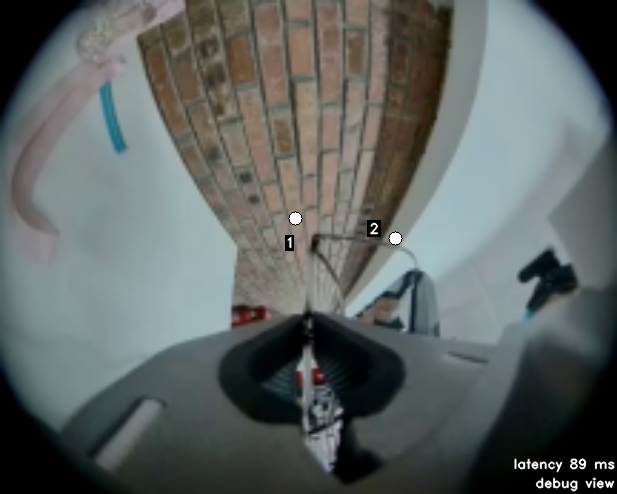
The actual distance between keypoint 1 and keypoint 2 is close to 44.8 centimeters.
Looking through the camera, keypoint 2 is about 59.3 centimeters away.
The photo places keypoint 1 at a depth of 53.3 centimeters.
